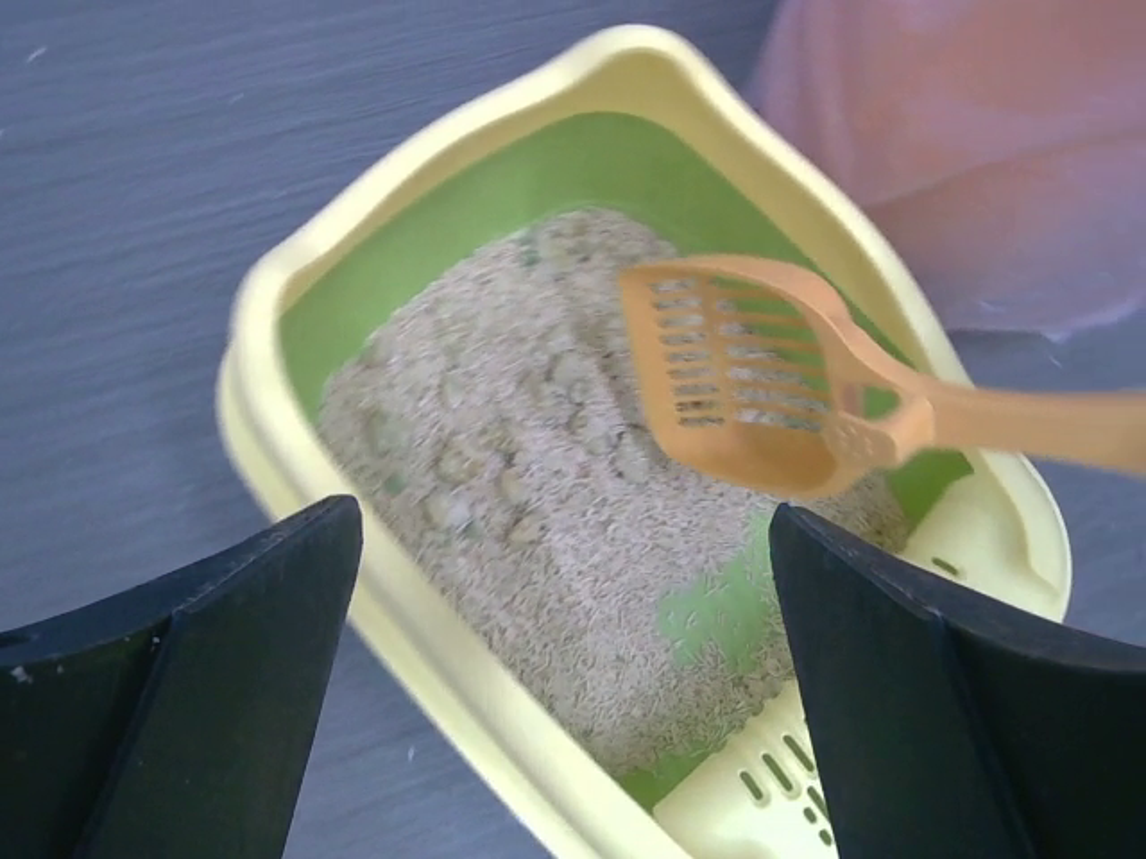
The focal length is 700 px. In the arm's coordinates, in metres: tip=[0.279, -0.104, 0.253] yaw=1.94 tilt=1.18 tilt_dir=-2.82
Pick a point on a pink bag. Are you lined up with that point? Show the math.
Pink bag: pixel (1003, 144)
Spot straight below the gripper: (518, 588)
Error right in the image ≈ 0.191 m
Error up in the image ≈ 0.173 m
Image right, in the arm's axes = (cos(yaw), sin(yaw)) = (cos(1.94), sin(1.94)) = (-0.361, 0.933)
Image up, in the arm's axes = (-sin(yaw), cos(yaw)) = (-0.933, -0.361)
Move = error right × image right + error up × image up = 0.191 × (-0.361, 0.933) + 0.173 × (-0.933, -0.361) = (-0.230, 0.116) m
New position = tip + move = (0.279, -0.104) + (-0.230, 0.116) = (0.049, 0.012) m
Distance to move = √((-0.230)² + 0.116²) = 0.258 m
Lined up (within 0.02 m)? 0.258 ≥ 0.02, so no
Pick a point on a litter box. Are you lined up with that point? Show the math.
Litter box: pixel (253, 369)
Spot straight below the gripper: (518, 588)
Error right in the image ≈ -0.096 m
Error up in the image ≈ 0.061 m
Image right, in the arm's axes = (cos(yaw), sin(yaw)) = (cos(1.94), sin(1.94)) = (-0.361, 0.933)
Image up, in the arm's axes = (-sin(yaw), cos(yaw)) = (-0.933, -0.361)
Move = error right × image right + error up × image up = -0.096 × (-0.361, 0.933) + 0.061 × (-0.933, -0.361) = (-0.022, -0.112) m
New position = tip + move = (0.279, -0.104) + (-0.022, -0.112) = (0.257, -0.216) m
Distance to move = √((-0.022)² + (-0.112)²) = 0.114 m
Lined up (within 0.02 m)? 0.114 ≥ 0.02, so no
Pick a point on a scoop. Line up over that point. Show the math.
Scoop: pixel (752, 369)
Spot straight below the gripper: (518, 588)
Error right in the image ≈ 0.093 m
Error up in the image ≈ 0.085 m
Image right, in the arm's axes = (cos(yaw), sin(yaw)) = (cos(1.94), sin(1.94)) = (-0.361, 0.933)
Image up, in the arm's axes = (-sin(yaw), cos(yaw)) = (-0.933, -0.361)
Move = error right × image right + error up × image up = 0.093 × (-0.361, 0.933) + 0.085 × (-0.933, -0.361) = (-0.113, 0.056) m
New position = tip + move = (0.279, -0.104) + (-0.113, 0.056) = (0.166, -0.048) m
Distance to move = √((-0.113)² + 0.056²) = 0.126 m
Lined up to begin with (within 0.02 m)? 0.126 ≥ 0.02, so no
